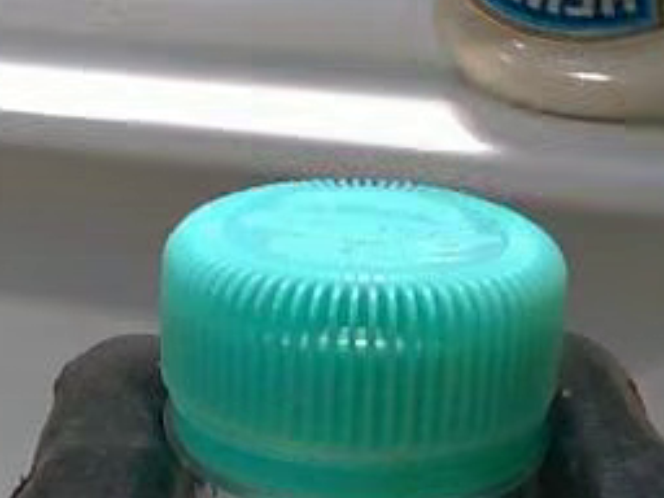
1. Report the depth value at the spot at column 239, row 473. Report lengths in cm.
7.2 centimeters
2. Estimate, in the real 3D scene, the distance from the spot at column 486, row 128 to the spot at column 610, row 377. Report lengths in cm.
9.8 centimeters
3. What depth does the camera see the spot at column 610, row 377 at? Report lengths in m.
0.089 meters
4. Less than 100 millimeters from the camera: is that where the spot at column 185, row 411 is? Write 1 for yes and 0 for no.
1
